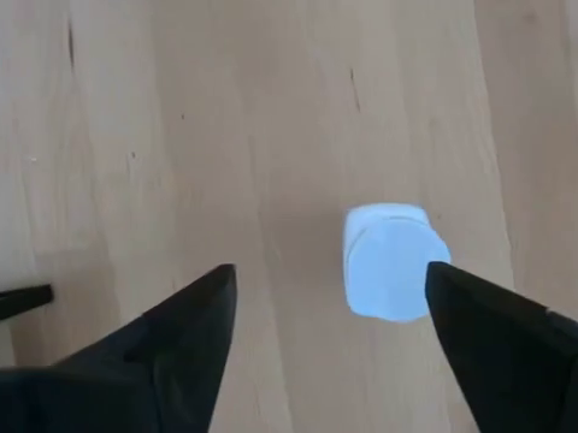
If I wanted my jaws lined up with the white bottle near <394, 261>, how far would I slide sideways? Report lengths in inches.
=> Right by 0.9 inches.
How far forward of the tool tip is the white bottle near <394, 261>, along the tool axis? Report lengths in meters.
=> Approx. 0.034 meters.
